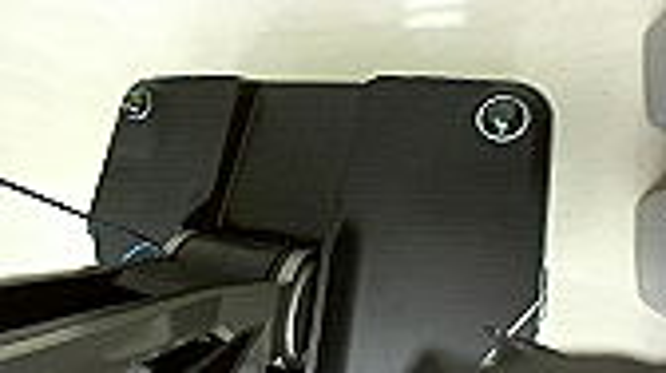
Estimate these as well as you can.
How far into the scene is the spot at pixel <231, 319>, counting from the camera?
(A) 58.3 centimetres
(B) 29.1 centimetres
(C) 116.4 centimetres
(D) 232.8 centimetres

B

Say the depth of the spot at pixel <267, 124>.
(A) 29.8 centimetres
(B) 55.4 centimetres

B

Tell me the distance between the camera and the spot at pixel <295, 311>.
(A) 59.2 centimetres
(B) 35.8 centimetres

B

